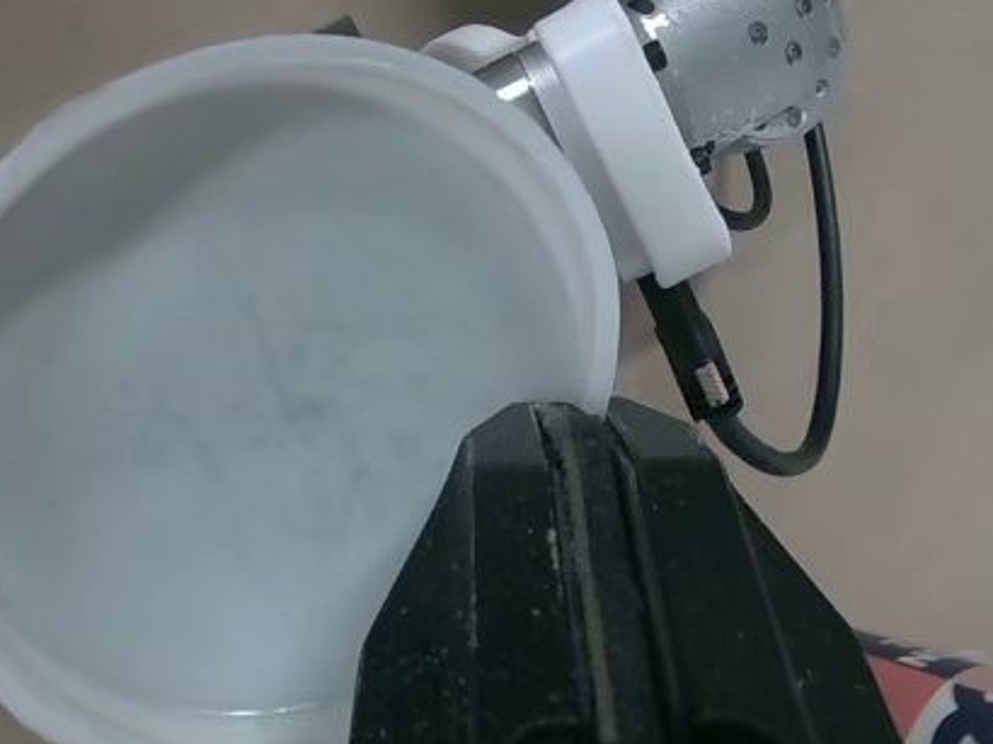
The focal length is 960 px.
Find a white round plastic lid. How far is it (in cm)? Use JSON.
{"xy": [204, 340], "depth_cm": 10.3}
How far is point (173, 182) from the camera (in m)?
0.09
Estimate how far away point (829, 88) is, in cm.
23.1
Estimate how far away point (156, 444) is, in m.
0.10
